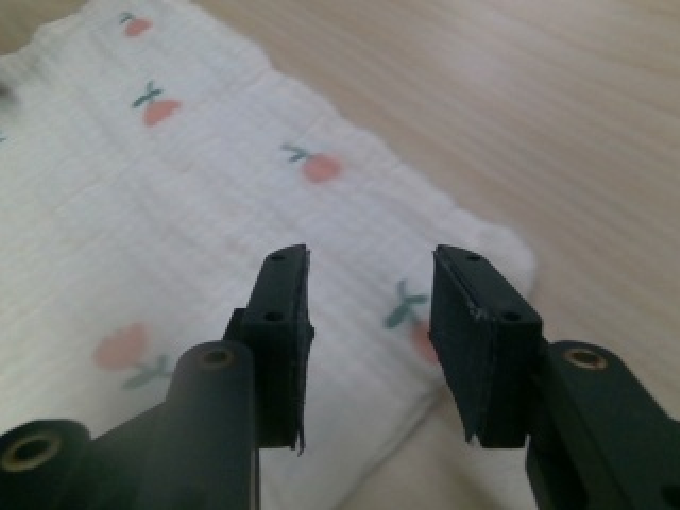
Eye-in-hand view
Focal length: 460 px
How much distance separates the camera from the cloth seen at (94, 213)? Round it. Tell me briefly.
Depth: 7 inches.
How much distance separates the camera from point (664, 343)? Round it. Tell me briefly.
Depth: 5 inches.
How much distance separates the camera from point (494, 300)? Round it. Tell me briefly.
Depth: 3 inches.
